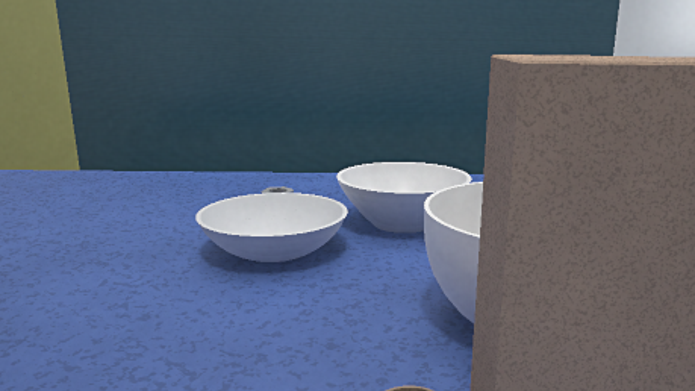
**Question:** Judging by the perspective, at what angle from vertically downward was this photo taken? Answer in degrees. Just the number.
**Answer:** 75

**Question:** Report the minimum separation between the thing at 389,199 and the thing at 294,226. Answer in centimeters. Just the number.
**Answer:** 1.2

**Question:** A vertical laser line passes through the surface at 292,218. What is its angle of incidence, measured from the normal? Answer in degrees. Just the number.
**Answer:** 44

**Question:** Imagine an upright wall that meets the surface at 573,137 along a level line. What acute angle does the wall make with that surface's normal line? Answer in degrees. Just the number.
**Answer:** 90

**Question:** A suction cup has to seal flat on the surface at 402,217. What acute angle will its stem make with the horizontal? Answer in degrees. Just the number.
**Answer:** 39

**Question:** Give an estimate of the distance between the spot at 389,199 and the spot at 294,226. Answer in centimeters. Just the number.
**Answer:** 8.0

